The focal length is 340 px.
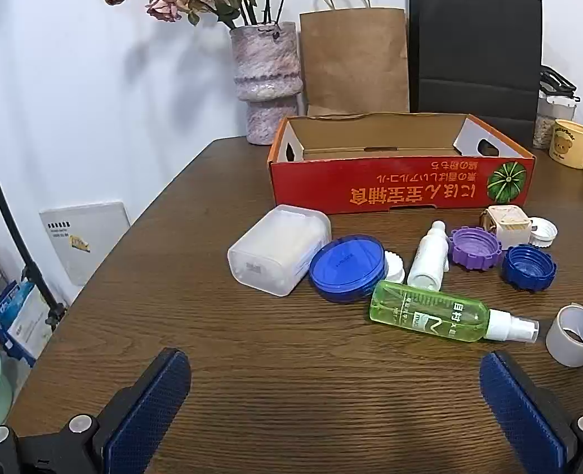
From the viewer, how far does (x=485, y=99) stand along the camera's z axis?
52.7 centimetres

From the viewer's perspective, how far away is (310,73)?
0.62m

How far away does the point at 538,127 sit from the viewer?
1.760 feet

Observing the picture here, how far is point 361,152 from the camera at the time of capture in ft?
1.85

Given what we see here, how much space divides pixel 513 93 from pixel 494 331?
1.743 ft

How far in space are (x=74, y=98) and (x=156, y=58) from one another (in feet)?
0.94

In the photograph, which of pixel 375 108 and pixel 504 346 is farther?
pixel 375 108

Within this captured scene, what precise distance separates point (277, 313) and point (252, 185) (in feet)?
0.87

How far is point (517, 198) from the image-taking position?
36.5cm

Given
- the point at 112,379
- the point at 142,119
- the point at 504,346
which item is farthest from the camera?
the point at 142,119

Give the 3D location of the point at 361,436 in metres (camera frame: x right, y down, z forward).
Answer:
(0.039, 0.118, 0.176)

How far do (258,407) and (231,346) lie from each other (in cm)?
6.0

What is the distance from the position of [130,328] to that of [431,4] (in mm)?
643

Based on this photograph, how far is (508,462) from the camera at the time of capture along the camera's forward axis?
0.14 m

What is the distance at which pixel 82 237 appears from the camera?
989mm

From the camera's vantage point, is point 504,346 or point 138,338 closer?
point 504,346

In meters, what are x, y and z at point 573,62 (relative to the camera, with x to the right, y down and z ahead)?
(0.632, -0.422, 0.512)

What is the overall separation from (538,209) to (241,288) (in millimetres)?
382

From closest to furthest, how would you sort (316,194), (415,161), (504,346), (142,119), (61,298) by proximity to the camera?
1. (504,346)
2. (415,161)
3. (316,194)
4. (142,119)
5. (61,298)

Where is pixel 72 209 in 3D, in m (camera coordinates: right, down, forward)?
(-0.705, -0.094, 0.933)

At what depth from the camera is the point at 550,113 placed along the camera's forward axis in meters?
0.51

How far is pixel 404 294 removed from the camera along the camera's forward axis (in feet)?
0.76

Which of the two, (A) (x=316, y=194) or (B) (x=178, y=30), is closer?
(A) (x=316, y=194)
